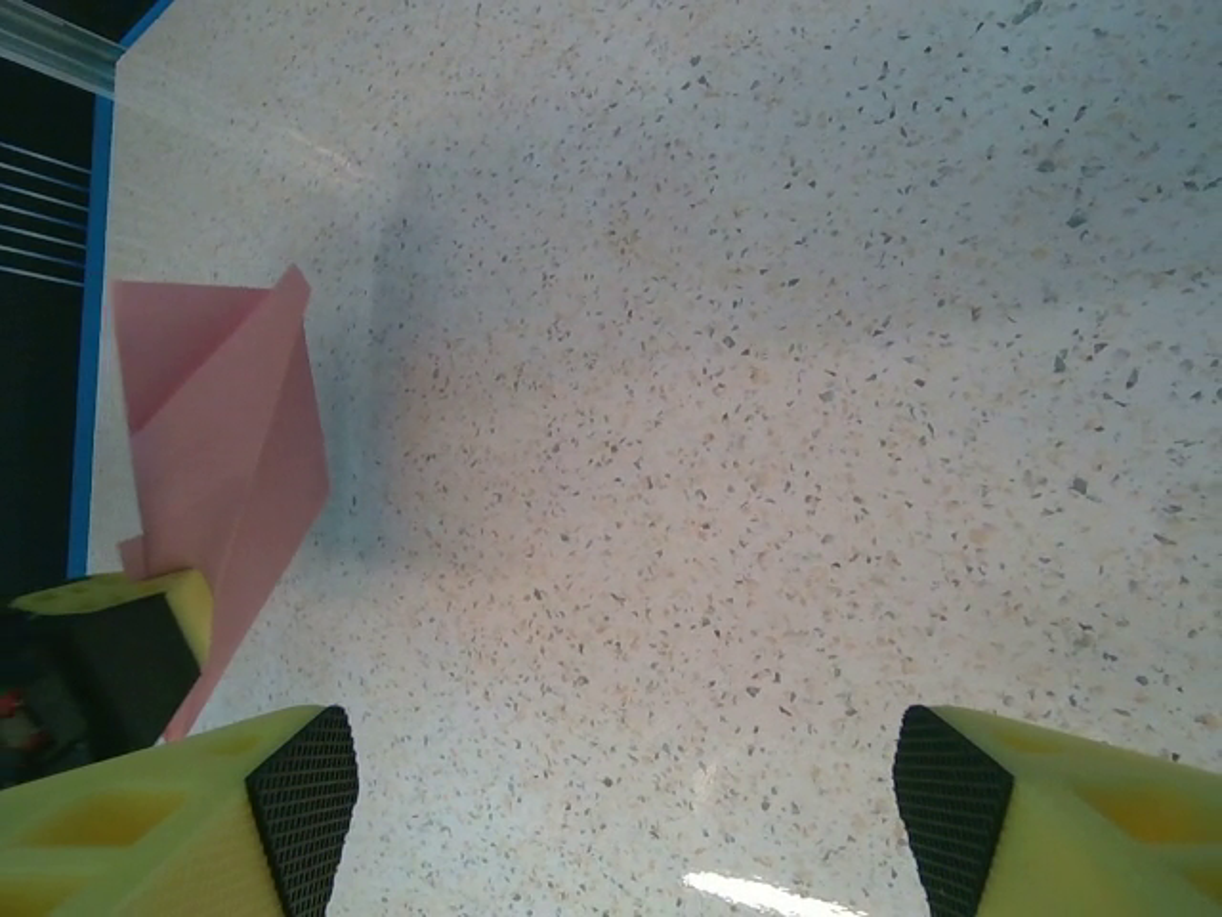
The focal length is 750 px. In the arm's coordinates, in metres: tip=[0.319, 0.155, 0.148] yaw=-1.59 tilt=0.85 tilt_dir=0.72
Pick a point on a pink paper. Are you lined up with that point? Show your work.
Pink paper: at (214, 362)
Spot straight below the gripper: (940, 642)
Offset right in the image ~ -0.249 m
Offset up in the image ~ 0.105 m
Image right, in the arm's axes = (cos(yaw), sin(yaw)) = (cos(-1.59), sin(-1.59)) = (-0.019, -1.000)
Image up, in the arm's axes = (-sin(yaw), cos(yaw)) = (1.000, -0.019)
Move = offset right * image right + offset up * image up = -0.249 * (-0.019, -1.000) + 0.105 * (1.000, -0.019) = (0.110, 0.247) m
Goal = tip + move = (0.319, 0.155) + (0.110, 0.247) = (0.429, 0.402) m
Length of the move = sqrt(0.110**2 + 0.247**2) = 0.270 m
Lined up (within 0.02 m)? 0.270 >= 0.02, so no
